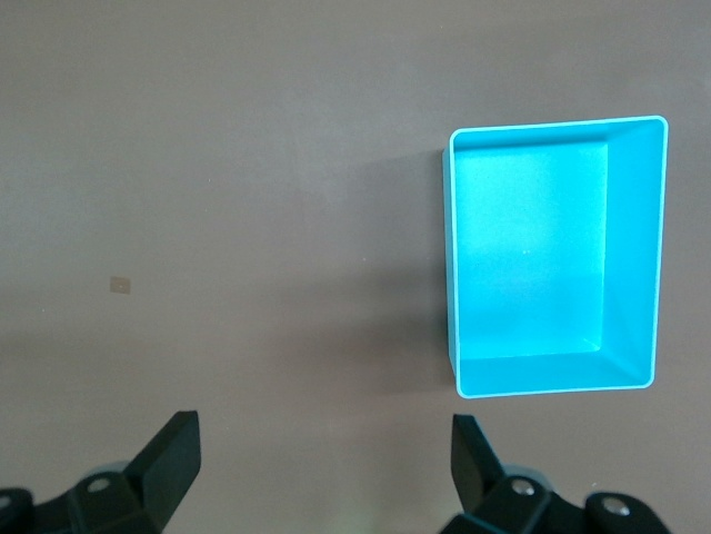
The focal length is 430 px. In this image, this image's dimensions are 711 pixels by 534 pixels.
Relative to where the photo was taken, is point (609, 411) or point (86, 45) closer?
point (86, 45)

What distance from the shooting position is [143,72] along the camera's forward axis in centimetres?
56.0

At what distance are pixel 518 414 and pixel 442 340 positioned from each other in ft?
0.520

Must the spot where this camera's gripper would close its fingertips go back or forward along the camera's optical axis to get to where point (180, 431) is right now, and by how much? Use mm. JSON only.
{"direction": "back", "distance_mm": 29}

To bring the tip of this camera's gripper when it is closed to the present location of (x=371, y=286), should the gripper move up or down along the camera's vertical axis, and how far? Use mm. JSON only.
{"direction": "up", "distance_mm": 35}

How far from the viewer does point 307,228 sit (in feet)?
1.931

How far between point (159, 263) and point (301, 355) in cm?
23.9

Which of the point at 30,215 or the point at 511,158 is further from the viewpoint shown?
the point at 30,215

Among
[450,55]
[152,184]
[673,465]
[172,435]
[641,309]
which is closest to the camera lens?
[172,435]

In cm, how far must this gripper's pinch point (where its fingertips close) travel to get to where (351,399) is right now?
48.3

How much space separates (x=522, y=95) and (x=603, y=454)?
1.724ft

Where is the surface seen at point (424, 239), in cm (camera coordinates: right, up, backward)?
(9.1, 3.9, -58.6)

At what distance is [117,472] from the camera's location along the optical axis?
0.112 metres

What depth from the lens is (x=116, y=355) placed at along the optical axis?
0.628m

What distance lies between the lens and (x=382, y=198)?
57.8cm

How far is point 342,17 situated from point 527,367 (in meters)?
0.514

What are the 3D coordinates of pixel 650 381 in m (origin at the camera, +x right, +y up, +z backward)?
(0.338, -0.130, -0.493)

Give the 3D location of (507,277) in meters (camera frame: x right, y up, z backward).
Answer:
(0.203, -0.012, -0.585)

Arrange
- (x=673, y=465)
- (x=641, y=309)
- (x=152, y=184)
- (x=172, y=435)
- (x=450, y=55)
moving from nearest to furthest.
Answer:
(x=172, y=435) < (x=641, y=309) < (x=450, y=55) < (x=152, y=184) < (x=673, y=465)

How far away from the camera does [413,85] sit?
0.552 meters

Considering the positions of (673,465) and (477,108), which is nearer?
(477,108)

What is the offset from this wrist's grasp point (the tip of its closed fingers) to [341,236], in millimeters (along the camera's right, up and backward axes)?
(-12, 104, -425)

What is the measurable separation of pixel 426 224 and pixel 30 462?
0.704 metres

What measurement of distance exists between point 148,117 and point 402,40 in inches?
13.75

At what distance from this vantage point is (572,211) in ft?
1.865

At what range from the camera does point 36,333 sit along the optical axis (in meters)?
0.626

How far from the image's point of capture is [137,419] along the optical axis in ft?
2.115
